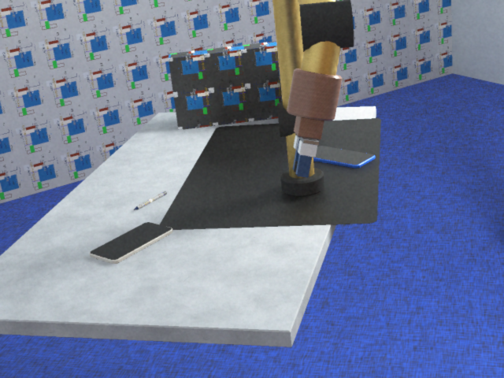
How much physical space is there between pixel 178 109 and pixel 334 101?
106.5cm

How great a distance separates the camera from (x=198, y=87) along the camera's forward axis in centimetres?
229.3

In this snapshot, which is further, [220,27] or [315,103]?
[220,27]

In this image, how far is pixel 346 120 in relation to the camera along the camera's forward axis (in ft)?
7.40

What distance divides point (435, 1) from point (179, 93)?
12.793 feet

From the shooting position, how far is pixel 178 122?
232.5 cm

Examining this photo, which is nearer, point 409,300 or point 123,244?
point 123,244

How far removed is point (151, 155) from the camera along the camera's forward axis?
2160 millimetres

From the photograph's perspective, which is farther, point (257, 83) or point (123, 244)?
point (257, 83)

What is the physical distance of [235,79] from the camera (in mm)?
2293

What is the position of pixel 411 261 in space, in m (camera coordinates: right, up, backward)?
(0.641, -0.293, -3.498)

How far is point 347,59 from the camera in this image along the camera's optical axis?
218.11 inches

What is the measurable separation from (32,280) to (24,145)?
3135 millimetres

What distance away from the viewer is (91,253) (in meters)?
1.64

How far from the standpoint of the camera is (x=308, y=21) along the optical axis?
1267 millimetres

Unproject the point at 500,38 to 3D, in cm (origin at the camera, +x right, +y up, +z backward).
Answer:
(159.4, 96.2, -558.0)

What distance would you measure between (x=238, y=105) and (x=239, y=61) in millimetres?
117
